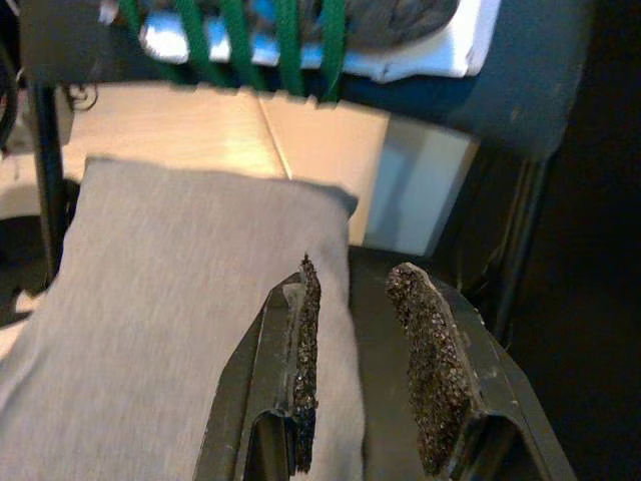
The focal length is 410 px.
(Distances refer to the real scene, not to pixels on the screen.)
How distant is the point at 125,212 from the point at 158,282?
0.10m

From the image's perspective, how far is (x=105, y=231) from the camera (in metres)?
0.35

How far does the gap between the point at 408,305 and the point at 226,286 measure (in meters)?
0.23

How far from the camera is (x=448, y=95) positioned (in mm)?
277

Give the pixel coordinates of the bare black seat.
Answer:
[386, 271]

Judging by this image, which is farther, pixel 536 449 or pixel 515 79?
pixel 515 79

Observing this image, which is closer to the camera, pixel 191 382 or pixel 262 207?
pixel 191 382

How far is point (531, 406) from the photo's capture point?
0.07m

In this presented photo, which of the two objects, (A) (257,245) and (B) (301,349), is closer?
(B) (301,349)

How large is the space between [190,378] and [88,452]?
64mm

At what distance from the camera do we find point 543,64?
26.5cm

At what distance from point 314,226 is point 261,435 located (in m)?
0.32

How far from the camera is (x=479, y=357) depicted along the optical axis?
7.5 cm

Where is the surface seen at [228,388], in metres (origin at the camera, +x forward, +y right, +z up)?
(0.074, -0.017, -0.028)

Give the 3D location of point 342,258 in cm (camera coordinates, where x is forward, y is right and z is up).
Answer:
(38.3, 2.0, -2.1)

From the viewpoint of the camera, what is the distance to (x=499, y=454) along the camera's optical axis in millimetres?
69

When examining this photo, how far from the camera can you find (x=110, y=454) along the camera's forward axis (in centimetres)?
22.5

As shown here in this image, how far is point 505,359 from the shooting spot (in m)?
0.07
